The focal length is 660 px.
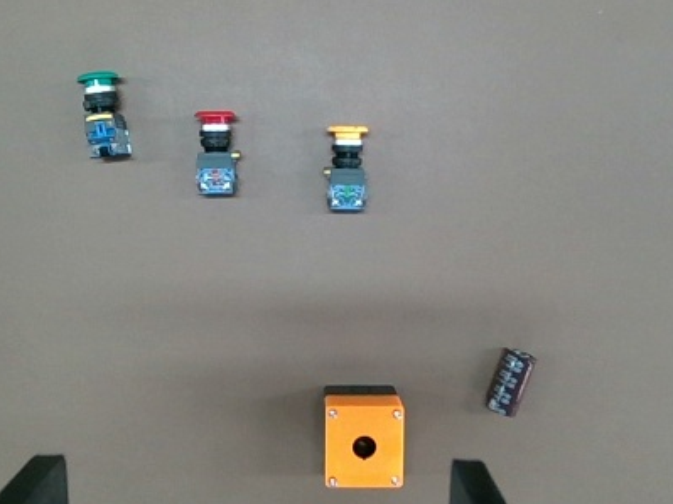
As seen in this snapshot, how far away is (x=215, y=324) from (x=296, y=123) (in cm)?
21.4

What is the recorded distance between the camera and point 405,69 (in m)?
0.63

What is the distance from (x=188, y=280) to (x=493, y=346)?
31.3cm

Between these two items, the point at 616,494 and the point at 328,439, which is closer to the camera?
the point at 328,439

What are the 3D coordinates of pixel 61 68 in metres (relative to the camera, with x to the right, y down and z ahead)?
(-0.266, -0.178, 0.615)

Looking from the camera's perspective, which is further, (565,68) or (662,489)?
(662,489)

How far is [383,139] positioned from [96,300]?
32.6cm

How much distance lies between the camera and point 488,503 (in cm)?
12.9

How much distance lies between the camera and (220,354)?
65.5 centimetres

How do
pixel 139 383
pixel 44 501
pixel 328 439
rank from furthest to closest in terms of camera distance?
pixel 139 383 → pixel 328 439 → pixel 44 501

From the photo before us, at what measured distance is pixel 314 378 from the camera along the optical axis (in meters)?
0.66

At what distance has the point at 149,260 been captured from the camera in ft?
2.10

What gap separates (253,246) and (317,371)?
0.465ft

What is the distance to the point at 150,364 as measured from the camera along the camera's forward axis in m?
0.65

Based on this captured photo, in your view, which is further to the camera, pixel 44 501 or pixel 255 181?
pixel 255 181

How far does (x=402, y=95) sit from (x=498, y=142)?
10.5 cm

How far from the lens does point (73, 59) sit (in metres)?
0.61

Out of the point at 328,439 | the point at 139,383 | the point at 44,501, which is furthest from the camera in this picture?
the point at 139,383

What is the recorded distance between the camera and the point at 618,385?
26.62 inches

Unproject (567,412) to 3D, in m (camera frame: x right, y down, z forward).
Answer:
(0.235, 0.163, 0.677)

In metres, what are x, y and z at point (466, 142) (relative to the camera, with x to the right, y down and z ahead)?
(0.126, -0.107, 0.640)

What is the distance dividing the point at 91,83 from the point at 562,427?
1.882ft

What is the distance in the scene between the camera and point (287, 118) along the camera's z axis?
2.066 ft
